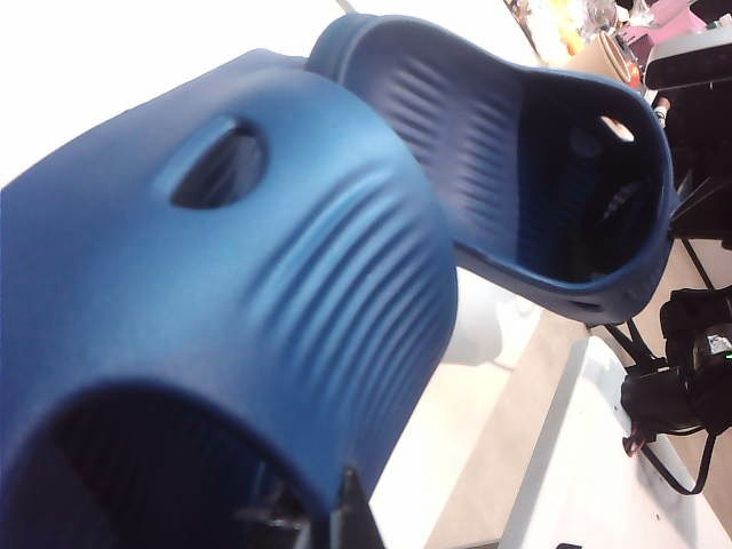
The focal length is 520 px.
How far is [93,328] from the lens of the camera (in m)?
0.08

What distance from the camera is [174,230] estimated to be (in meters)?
0.09

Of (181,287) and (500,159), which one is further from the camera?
(500,159)

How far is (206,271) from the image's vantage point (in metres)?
0.09

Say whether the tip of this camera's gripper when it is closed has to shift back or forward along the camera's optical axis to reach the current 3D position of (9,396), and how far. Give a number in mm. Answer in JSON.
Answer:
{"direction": "back", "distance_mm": 19}

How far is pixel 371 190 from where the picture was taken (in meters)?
0.11

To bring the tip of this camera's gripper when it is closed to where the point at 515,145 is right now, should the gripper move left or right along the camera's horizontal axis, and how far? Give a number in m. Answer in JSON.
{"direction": "right", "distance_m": 0.081}

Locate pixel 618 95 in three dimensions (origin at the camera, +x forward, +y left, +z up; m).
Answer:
(0.253, -0.117, 0.088)

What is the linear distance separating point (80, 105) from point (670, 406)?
1.771ft

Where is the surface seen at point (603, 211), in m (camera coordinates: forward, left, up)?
(0.291, -0.127, 0.036)

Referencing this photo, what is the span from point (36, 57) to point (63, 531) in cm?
21.5

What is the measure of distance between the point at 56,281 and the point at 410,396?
77 mm

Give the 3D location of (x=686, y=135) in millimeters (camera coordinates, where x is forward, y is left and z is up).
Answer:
(338, -202, 91)

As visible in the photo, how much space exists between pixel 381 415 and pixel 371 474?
0.040ft

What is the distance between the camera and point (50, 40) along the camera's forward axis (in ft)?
0.77

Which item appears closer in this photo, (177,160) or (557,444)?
(177,160)

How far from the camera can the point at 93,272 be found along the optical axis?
3.32 inches

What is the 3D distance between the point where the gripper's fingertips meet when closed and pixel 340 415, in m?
0.01

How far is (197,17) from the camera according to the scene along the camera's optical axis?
306 mm

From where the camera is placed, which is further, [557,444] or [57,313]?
[557,444]

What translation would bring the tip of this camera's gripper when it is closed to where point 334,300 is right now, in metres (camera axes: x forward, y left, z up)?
(0.005, -0.001, 0.033)

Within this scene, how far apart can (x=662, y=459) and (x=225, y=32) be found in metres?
0.57

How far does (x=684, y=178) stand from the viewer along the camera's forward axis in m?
0.33

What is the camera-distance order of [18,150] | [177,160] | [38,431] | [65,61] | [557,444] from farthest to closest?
[557,444] > [65,61] > [18,150] > [177,160] > [38,431]

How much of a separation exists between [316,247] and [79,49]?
217 millimetres

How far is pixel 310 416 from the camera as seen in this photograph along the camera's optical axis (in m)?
0.09

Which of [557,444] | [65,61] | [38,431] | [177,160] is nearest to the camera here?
[38,431]
